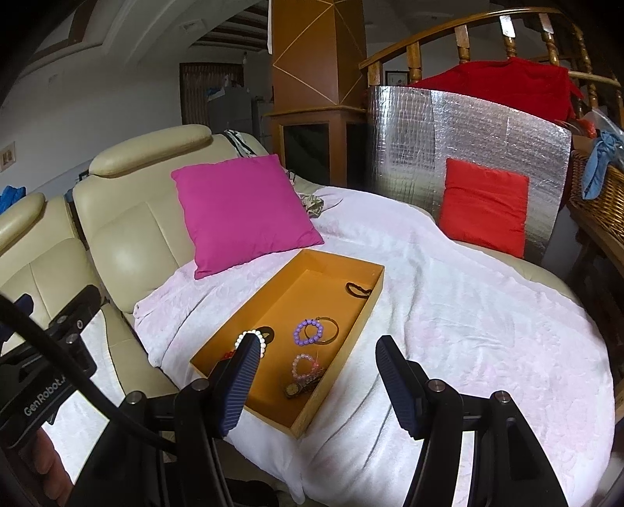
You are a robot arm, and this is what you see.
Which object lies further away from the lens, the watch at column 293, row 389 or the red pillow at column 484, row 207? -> the red pillow
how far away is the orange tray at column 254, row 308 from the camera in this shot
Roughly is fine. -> 45 cm
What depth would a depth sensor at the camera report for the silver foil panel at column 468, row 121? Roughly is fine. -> 73 cm
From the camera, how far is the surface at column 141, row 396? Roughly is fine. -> 6 cm
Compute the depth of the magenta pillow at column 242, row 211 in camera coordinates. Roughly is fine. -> 64 cm
